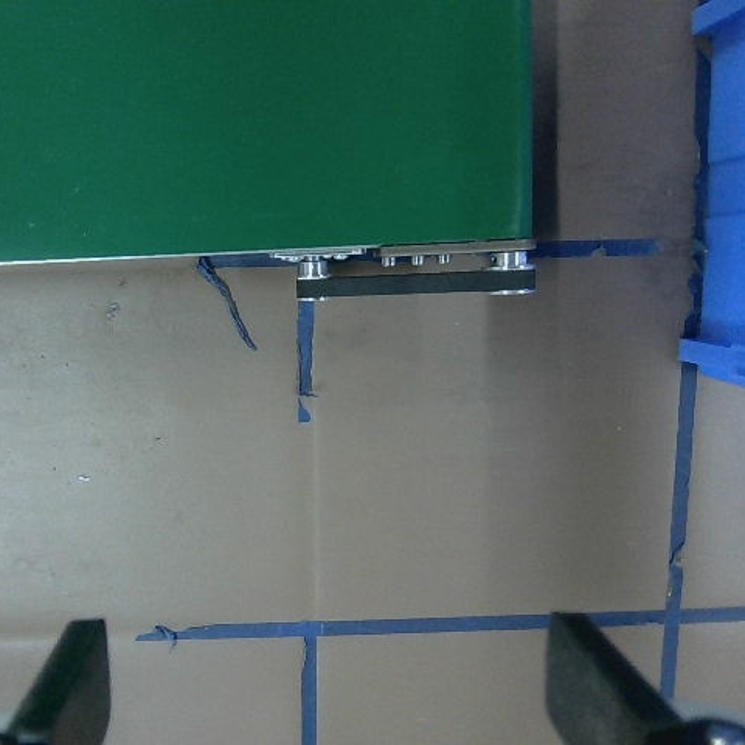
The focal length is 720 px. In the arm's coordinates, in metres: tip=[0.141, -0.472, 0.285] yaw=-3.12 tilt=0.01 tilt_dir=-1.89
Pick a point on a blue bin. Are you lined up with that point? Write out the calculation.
Blue bin: at (727, 349)
Going straight down, the gripper lands at: (290, 427)
Offset right in the image ≈ 0.237 m
Offset up in the image ≈ 0.048 m
Image right, in the arm's axes = (cos(yaw), sin(yaw)) = (cos(-3.12), sin(-3.12)) = (-1.000, -0.022)
Image up, in the arm's axes = (-sin(yaw), cos(yaw)) = (0.022, -1.000)
Move = offset right · image right + offset up · image up = 0.237 · (-1.000, -0.022) + 0.048 · (0.022, -1.000) = (-0.236, -0.053) m
Target = tip + move = (0.141, -0.472) + (-0.236, -0.053) = (-0.095, -0.525) m
Distance to move = √((-0.236)² + (-0.053)²) = 0.242 m
Lined up (within 0.02 m)? 0.242 ≥ 0.02, so no
